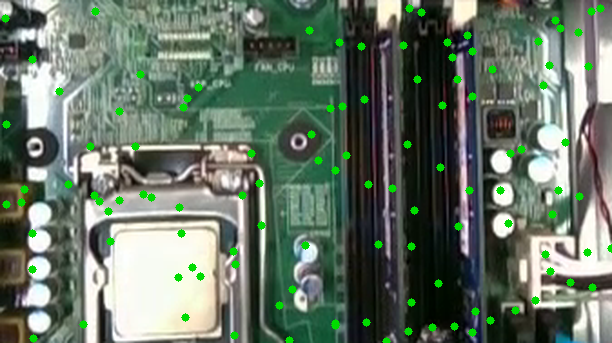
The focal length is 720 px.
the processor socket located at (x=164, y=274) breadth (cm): 3.3
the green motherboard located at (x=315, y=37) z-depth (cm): 21.4
